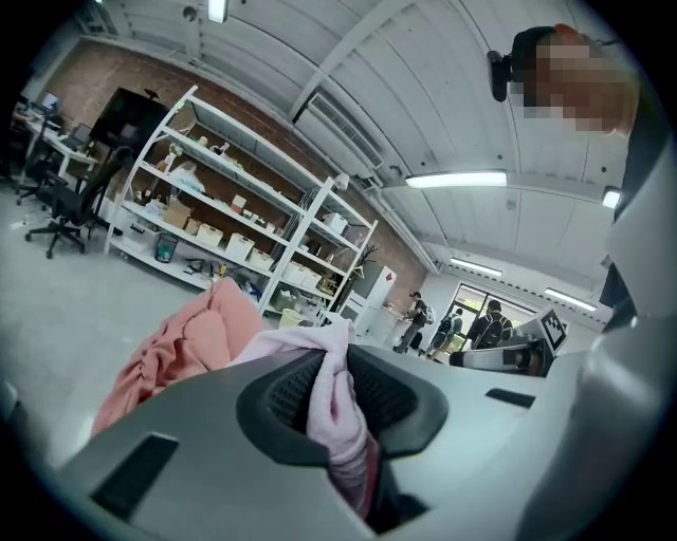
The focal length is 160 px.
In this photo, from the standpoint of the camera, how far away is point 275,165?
6.374 feet

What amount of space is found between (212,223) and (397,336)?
5.352 metres

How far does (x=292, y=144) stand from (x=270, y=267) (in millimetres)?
2026

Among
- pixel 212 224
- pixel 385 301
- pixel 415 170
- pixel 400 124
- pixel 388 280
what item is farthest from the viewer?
pixel 385 301

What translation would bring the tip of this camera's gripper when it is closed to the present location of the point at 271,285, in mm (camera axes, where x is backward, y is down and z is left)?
(-1863, 172, 867)

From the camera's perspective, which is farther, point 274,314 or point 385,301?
point 385,301

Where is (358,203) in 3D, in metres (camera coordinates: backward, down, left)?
(-3.198, -1.365, -0.420)

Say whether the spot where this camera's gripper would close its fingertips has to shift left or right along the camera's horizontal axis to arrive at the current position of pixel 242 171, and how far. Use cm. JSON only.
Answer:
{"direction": "left", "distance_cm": 103.6}

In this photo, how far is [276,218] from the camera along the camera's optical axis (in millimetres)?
2393

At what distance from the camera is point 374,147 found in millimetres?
2157

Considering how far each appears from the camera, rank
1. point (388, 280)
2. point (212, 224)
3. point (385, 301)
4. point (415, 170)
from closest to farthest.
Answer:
point (212, 224), point (415, 170), point (388, 280), point (385, 301)

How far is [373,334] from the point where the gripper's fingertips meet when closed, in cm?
454.4

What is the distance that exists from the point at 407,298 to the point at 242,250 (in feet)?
17.505

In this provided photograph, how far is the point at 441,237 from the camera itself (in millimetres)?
3750

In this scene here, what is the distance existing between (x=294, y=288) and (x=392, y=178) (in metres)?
2.638

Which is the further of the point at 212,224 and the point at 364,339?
the point at 364,339

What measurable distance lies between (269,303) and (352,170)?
2.571 m

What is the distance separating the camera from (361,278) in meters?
3.498

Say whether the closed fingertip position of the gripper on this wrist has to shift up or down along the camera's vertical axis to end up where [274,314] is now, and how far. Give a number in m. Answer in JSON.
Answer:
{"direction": "down", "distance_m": 0.650}

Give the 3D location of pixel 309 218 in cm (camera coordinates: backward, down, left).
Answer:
(-197.6, -64.4, 36.4)

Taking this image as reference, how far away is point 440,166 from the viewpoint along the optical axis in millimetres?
1842

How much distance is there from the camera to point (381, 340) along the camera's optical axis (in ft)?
13.051

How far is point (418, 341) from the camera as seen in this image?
4779mm

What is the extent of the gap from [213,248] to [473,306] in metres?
6.741

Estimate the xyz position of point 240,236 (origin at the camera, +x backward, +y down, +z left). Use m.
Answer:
(-1.862, -0.418, 1.253)

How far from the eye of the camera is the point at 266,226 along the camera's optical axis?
5.905 ft
